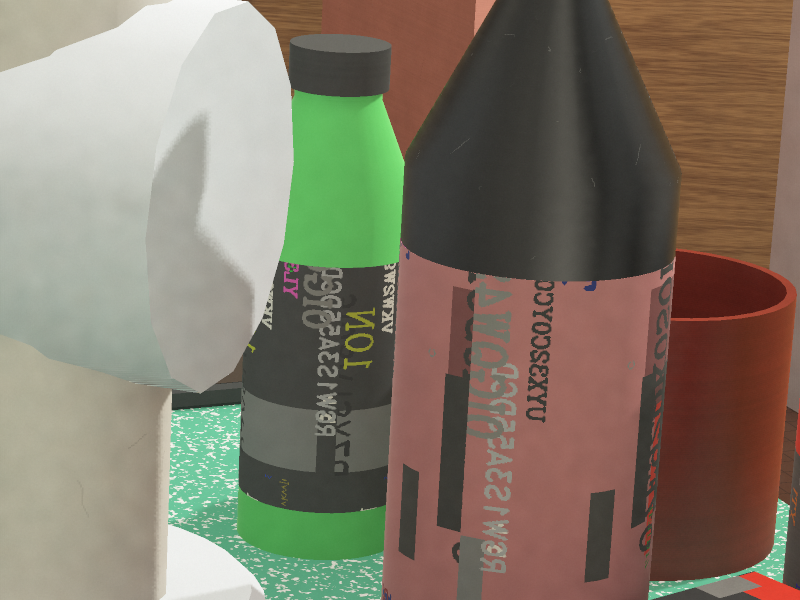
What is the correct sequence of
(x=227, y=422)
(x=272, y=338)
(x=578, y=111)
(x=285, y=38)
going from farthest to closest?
(x=285, y=38) → (x=227, y=422) → (x=272, y=338) → (x=578, y=111)

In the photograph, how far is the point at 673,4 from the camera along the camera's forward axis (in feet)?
11.472

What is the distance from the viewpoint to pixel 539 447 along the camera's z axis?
0.679m

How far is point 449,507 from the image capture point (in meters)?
0.689

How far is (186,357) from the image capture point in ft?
2.160

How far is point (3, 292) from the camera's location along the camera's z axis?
0.644 metres

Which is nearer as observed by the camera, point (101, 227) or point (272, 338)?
point (101, 227)

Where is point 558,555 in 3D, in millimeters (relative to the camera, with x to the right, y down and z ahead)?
(39, 63, 687)

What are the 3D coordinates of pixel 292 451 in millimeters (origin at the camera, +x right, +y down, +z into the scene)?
(-32, 45, 828)

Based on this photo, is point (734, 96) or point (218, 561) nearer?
point (218, 561)

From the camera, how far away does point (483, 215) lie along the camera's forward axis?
66.7cm

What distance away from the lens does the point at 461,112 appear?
0.675m

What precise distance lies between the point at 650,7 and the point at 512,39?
285.7 centimetres

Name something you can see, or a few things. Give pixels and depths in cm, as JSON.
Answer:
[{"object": "bottle", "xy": [327, 318], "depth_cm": 81.5}]

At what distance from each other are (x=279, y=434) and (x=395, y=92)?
91.14 inches

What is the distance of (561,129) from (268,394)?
0.193 m

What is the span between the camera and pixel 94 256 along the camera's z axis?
63.1cm

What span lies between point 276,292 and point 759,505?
0.161 m
